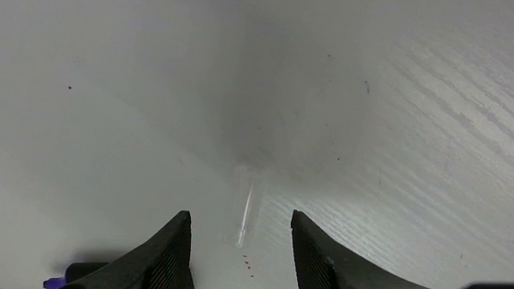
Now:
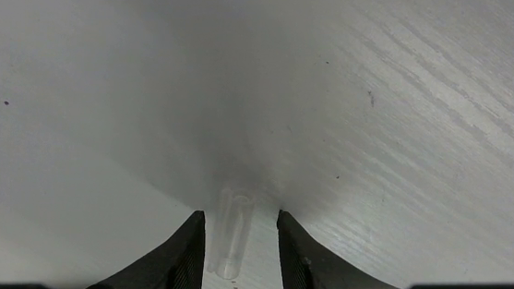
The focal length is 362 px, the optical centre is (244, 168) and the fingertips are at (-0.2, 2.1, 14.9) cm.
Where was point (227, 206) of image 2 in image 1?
[240, 181]
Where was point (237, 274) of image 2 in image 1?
[248, 247]
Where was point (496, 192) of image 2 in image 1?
[485, 178]
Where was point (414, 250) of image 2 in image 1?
[410, 232]
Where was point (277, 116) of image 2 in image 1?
[286, 102]
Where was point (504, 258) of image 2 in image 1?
[497, 245]
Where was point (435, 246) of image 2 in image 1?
[430, 229]
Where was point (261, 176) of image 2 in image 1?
[270, 155]
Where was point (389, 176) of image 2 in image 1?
[385, 160]
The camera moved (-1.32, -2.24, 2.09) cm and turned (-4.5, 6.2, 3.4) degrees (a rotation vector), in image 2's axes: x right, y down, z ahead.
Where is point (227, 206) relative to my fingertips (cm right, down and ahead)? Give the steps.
In image 1: (240, 181)
Lens distortion: small
Corrected for the turn = (240, 181) rotated by (4.5, -6.2, -3.4) degrees = (201, 154)
Parallax in y = 154 - 206 = -52 px
Pixels from centre = 154 - 168 = -14 px
Depth = (focal length * move down - pixels from centre * move ahead) / parallax = (362 * (-2.24) - (-14) * 2.09) / (-52) = (-810.88 - (-29.26)) / (-52) = -781.62 / (-52) = 15.0 cm
Right of the camera = (x - centre x) * depth / focal length = (227 - 244) * 15.0 / 362 = -0.7 cm
Down from the camera = (y - centre y) * depth / focal length = (206 - 168) * 15.0 / 362 = 1.6 cm
From the fingertips = (right, down, depth) - fingertips = (-0.7, 1.6, 15.0) - (-0.2, 2.1, 14.9) = (-0.5, -0.5, 0.1) cm
Is that point where the fingertips would close? yes
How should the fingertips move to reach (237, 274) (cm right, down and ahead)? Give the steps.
In image 1: (248, 247)
Lens distortion: small
Corrected for the turn = (248, 247) rotated by (4.5, -6.2, -3.4) degrees = (213, 219)
Parallax in y = 219 - 274 = -55 px
Pixels from centre = 219 - 168 = 51 px
Depth = (focal length * move down - pixels from centre * move ahead) / parallax = (362 * (-2.24) - 51 * 2.09) / (-55) = (-810.88 - 106.59) / (-55) = -917.47 / (-55) = 16.7 cm
Right of the camera = (x - centre x) * depth / focal length = (237 - 244) * 16.7 / 362 = -0.3 cm
Down from the camera = (y - centre y) * depth / focal length = (274 - 168) * 16.7 / 362 = 4.9 cm
From the fingertips = (right, down, depth) - fingertips = (-0.3, 4.9, 16.7) - (-0.2, 2.1, 14.9) = (-0.1, 2.8, 1.8) cm
Is that point where the fingertips would close? no
